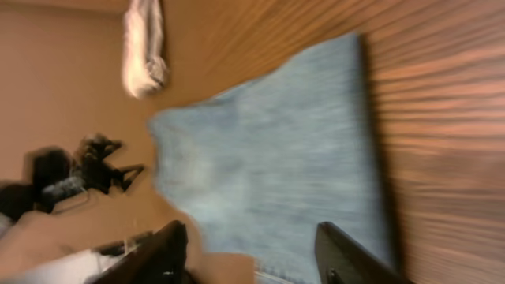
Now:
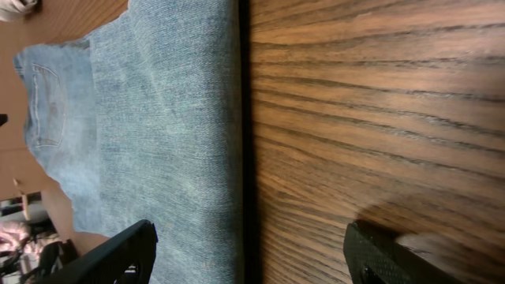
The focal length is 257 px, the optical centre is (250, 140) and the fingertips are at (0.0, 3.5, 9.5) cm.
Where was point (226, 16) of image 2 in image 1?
[357, 68]
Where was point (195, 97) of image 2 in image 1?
[345, 121]
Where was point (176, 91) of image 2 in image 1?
[326, 120]
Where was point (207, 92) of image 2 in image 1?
[355, 117]
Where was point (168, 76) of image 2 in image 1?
[319, 111]
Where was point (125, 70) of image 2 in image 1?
[271, 114]
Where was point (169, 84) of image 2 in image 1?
[319, 117]
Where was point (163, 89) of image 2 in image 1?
[312, 121]
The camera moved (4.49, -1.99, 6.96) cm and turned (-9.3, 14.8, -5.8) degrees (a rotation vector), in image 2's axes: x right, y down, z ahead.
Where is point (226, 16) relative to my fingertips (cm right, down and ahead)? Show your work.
In image 1: (357, 68)
Lens distortion: small
With the camera's turn undone = (357, 68) rotated by (9.3, -14.8, 5.8) degrees = (297, 36)
Parallax in x = 297 - 226 = 71 px
Pixels from centre = 297 - 250 = 47 px
Depth = (focal length * move right - pixels from centre * move ahead) / parallax = (257 * 4.49 - 47 * 6.96) / 71 = (1153.93 - 327.12) / 71 = 826.81 / 71 = 11.6 cm
Right of the camera = (x - centre x) * depth / focal length = (226 - 250) * 11.6 / 257 = -1.1 cm
Down from the camera = (y - centre y) * depth / focal length = (16 - 140) * 11.6 / 257 = -5.6 cm
From the fingertips = (right, down, depth) - fingertips = (-1.1, -5.6, 11.6) - (0.0, 3.5, 9.5) = (-1.1, -9.1, 2.1) cm
Between the fingers? no
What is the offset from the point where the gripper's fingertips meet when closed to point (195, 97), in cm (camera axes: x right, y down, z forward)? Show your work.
In image 1: (345, 121)
Lens distortion: small
With the camera's turn undone = (345, 121) rotated by (9.3, -14.8, 5.8) degrees = (279, 87)
Parallax in x = 279 - 195 = 84 px
Pixels from centre = 279 - 250 = 29 px
Depth = (focal length * move right - pixels from centre * move ahead) / parallax = (257 * 4.49 - 29 * 6.96) / 84 = (1153.93 - 201.84) / 84 = 952.09 / 84 = 11.3 cm
Right of the camera = (x - centre x) * depth / focal length = (195 - 250) * 11.3 / 257 = -2.4 cm
Down from the camera = (y - centre y) * depth / focal length = (97 - 140) * 11.3 / 257 = -1.9 cm
From the fingertips = (right, down, depth) - fingertips = (-2.4, -1.9, 11.3) - (0.0, 3.5, 9.5) = (-2.4, -5.4, 1.8) cm
Between the fingers? no
